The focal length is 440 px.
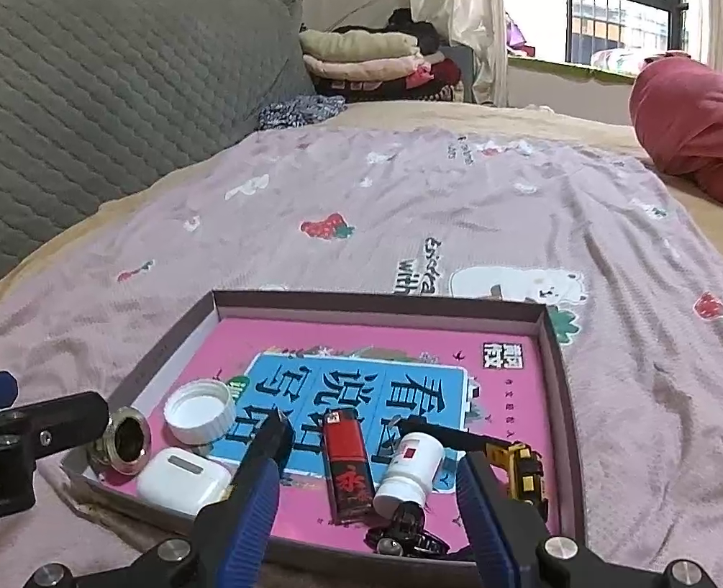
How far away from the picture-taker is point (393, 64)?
172.7cm

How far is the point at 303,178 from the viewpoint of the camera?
760mm

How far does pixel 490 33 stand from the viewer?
89.59 inches

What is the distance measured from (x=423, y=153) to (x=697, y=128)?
0.606 meters

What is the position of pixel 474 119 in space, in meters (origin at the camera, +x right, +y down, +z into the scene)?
(0.362, -0.581, 1.341)

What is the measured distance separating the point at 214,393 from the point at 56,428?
18.3 centimetres

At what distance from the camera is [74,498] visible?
224 millimetres

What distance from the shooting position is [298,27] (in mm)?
1691

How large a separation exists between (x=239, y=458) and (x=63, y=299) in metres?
0.363

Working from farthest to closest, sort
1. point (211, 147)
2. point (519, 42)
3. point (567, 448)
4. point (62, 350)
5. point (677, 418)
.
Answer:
1. point (519, 42)
2. point (211, 147)
3. point (62, 350)
4. point (677, 418)
5. point (567, 448)

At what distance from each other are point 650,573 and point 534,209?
59.7 centimetres

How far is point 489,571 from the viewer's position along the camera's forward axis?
7.7 centimetres

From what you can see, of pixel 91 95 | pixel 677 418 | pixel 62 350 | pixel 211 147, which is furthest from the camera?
pixel 211 147

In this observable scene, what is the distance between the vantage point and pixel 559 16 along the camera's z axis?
8.800 ft

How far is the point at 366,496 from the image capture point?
0.217m

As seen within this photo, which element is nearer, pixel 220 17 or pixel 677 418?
pixel 677 418

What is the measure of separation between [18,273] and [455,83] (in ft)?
7.157

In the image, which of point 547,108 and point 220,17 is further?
point 547,108

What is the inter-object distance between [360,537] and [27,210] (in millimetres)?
790

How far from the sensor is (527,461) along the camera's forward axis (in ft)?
0.619

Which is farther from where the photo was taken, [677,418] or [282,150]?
[282,150]

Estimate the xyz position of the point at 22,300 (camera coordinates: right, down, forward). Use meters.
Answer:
(-0.431, -0.007, 0.443)

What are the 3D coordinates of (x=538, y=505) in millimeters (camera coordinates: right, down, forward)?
(82, 95, 175)
